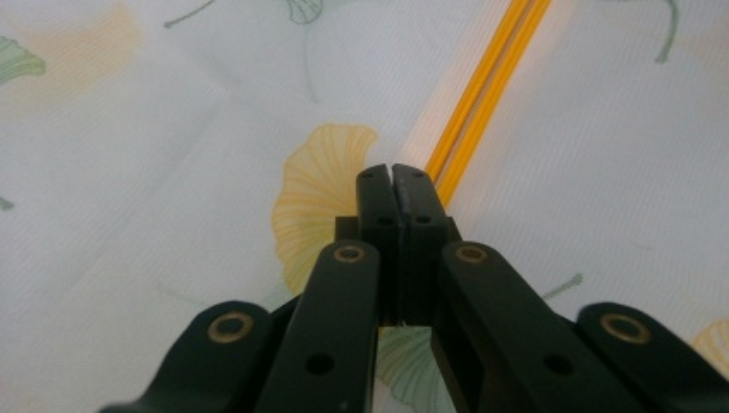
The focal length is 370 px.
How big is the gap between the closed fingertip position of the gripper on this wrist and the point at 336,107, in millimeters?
32

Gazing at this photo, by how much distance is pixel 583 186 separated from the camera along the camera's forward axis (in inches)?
4.50

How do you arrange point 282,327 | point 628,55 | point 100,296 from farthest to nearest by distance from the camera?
point 628,55 > point 100,296 > point 282,327

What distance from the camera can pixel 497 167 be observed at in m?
0.115

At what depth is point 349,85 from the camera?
12.0 cm

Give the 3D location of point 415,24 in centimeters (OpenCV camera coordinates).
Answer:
(1.7, -6.2, 12.7)

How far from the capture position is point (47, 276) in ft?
0.354

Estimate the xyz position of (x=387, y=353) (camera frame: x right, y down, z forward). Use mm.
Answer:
(6, 39, 100)

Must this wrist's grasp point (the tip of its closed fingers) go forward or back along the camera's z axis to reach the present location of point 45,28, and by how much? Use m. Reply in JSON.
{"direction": "forward", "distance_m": 0.021}

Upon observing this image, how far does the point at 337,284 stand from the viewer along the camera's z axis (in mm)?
65

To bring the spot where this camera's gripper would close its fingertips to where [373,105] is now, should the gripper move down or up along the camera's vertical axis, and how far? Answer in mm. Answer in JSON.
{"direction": "up", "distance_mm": 27}

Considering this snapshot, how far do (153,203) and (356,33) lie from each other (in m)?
0.085

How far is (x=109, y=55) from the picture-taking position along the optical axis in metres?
0.126

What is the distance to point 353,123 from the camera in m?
0.117

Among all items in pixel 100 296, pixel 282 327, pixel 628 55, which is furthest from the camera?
pixel 628 55

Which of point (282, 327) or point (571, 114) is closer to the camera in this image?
point (282, 327)

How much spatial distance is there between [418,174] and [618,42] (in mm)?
94

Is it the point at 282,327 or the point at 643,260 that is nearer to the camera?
the point at 282,327

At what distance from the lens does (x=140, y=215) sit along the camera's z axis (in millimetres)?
110

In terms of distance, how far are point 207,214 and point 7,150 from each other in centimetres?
7.1

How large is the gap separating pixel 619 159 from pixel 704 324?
52mm

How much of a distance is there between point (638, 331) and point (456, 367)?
1.22 inches

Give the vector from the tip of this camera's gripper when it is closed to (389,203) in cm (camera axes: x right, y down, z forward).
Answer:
(0.1, 0.4, -2.4)

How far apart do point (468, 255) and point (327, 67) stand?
0.080 meters

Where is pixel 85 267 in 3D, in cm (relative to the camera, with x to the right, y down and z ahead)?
(-8.1, 1.8, 10.8)

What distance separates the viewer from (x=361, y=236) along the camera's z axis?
0.079m
